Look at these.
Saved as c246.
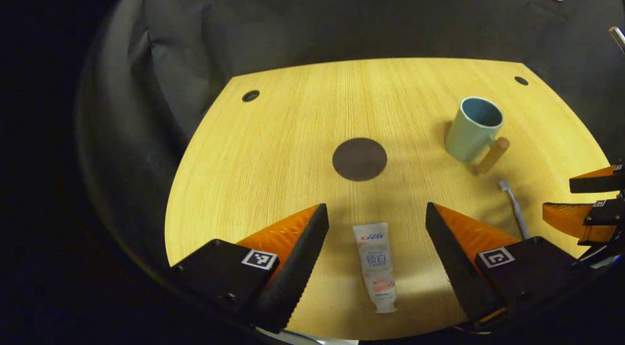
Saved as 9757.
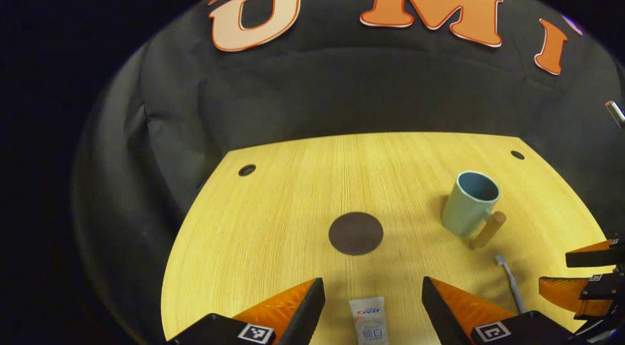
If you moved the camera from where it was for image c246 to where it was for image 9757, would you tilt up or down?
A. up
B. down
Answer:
A.
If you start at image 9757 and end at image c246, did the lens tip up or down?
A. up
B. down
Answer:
B.
